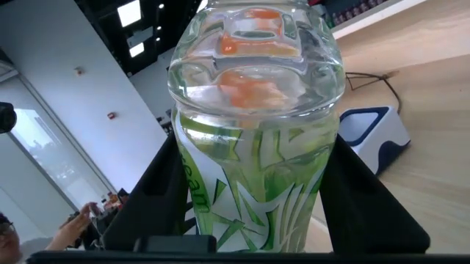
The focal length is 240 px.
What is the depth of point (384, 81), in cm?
63.8
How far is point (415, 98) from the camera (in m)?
0.472
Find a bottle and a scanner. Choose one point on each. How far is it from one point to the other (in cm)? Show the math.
Bottle: pixel (256, 147), depth ~ 7.8 cm
Scanner: pixel (374, 128), depth ~ 33.7 cm
Offset across the image ~ 19.1 cm
Depth offset = 33.7 - 7.8 = 25.9 cm
Distance = sqrt(offset across the image**2 + depth offset**2) = sqrt(19.1**2 + 25.9**2) = 32.2 cm
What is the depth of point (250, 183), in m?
0.084
